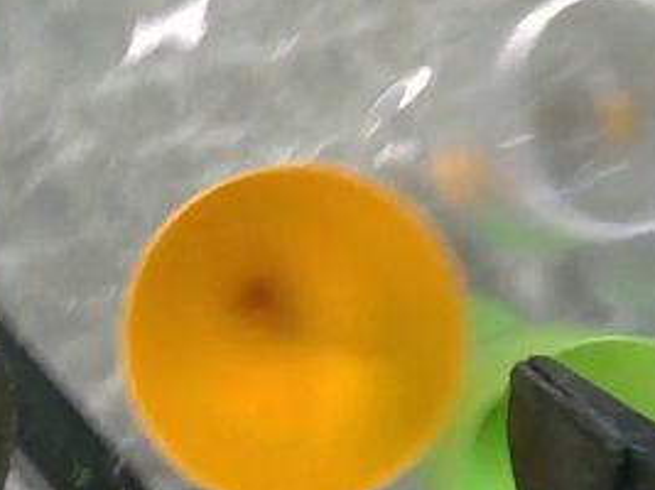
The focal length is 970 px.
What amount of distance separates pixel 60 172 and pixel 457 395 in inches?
8.38

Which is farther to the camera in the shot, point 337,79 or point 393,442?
point 337,79

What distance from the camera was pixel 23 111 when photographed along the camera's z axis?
37.8 centimetres

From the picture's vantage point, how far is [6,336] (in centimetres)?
39.5

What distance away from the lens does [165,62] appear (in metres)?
0.384

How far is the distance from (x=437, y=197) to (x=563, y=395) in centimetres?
27.9

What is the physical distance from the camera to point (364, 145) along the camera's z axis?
395 millimetres

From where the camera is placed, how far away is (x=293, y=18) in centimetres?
38.9

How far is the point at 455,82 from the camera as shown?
1.308 feet

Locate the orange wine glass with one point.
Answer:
(293, 331)

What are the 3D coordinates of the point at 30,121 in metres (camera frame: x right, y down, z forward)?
(-0.118, -0.049, 0.378)

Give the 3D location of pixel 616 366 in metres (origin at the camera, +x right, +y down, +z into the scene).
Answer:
(0.075, 0.032, 0.253)

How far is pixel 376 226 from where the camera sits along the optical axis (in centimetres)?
24.6

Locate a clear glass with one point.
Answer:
(619, 104)

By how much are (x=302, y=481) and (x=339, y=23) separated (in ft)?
0.693

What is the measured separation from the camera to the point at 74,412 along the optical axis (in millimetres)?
398

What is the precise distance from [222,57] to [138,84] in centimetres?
3.5
